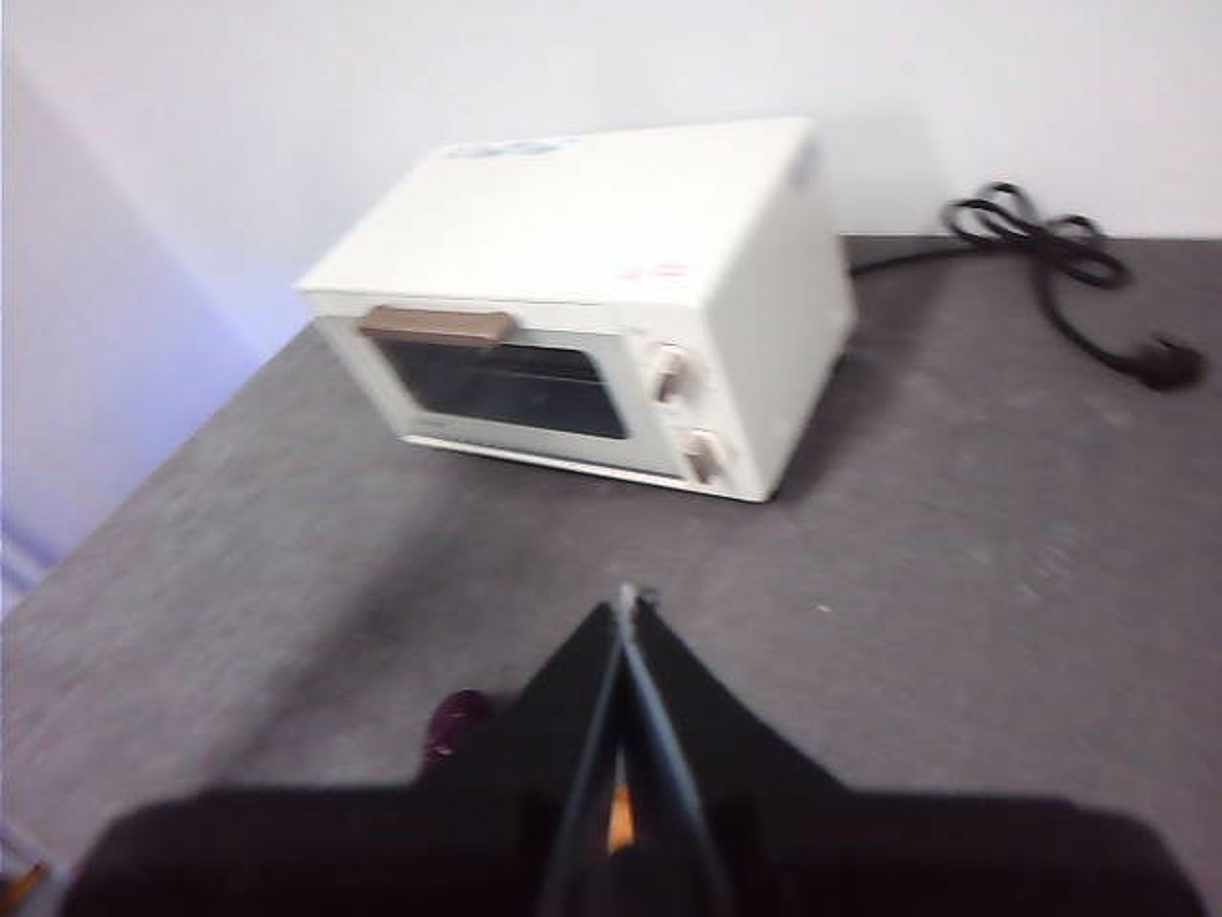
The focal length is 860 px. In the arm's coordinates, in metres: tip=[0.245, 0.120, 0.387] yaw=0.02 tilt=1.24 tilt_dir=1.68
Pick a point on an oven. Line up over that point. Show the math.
Oven: at (594, 318)
Spot straight below the gripper: below the image
Gap right in the image ≈ -0.064 m
Gap up in the image ≈ 0.375 m
Image right, in the arm's axes = (cos(yaw), sin(yaw)) = (cos(0.02), sin(0.02)) = (1.000, 0.020)
Image up, in the arm's axes = (-sin(yaw), cos(yaw)) = (-0.020, 1.000)
Move = gap right × image right + gap up × image up = -0.064 × (1.000, 0.020) + 0.375 × (-0.020, 1.000) = (-0.072, 0.374) m
New position = tip + move = (0.245, 0.120) + (-0.072, 0.374) = (0.173, 0.494) m
Distance to move = √((-0.072)² + 0.374²) = 0.381 m
Lined up before the move (within 0.02 m)? 0.381 ≥ 0.02, so no
